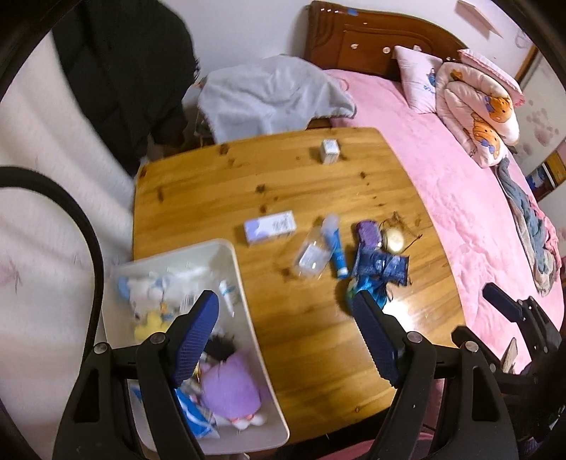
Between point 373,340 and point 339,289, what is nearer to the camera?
point 373,340

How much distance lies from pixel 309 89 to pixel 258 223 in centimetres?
60.0

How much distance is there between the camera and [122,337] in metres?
0.258

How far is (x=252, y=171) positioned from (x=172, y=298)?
0.297 metres

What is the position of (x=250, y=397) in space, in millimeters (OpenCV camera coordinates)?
(-45, 220, 239)

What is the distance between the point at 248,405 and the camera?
0.233 m

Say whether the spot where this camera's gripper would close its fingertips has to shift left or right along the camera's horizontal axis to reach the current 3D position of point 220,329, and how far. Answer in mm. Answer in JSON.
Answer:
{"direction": "left", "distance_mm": 94}

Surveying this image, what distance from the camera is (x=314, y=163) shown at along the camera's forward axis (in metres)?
0.463

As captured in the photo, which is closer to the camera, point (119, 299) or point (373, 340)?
point (373, 340)

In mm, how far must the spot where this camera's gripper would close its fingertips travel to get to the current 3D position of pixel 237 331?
204

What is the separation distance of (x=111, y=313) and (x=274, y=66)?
89.8cm

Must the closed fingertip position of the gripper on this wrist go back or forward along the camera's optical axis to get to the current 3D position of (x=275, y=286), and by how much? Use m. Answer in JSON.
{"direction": "forward", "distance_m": 0.227}

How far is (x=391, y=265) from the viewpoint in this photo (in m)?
0.340

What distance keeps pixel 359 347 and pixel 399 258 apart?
0.560ft

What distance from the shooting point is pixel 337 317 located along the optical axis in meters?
0.337

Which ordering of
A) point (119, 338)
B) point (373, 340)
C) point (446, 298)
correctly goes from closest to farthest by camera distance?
1. point (373, 340)
2. point (119, 338)
3. point (446, 298)

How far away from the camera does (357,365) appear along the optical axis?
30.6 cm

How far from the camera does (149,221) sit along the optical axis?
0.377 m

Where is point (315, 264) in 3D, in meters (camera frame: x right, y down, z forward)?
(0.055, 0.044, 0.360)

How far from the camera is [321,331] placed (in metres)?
0.327

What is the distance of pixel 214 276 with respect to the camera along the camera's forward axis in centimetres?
33.0

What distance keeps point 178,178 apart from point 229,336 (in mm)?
338

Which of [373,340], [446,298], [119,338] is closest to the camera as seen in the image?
[373,340]

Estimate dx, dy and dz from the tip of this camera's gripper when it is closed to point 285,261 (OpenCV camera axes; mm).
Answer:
(5, 6, 245)

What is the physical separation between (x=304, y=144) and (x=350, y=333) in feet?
1.369

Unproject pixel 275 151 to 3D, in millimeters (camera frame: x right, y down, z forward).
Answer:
(-16, -197, 472)

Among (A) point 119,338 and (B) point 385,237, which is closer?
(A) point 119,338
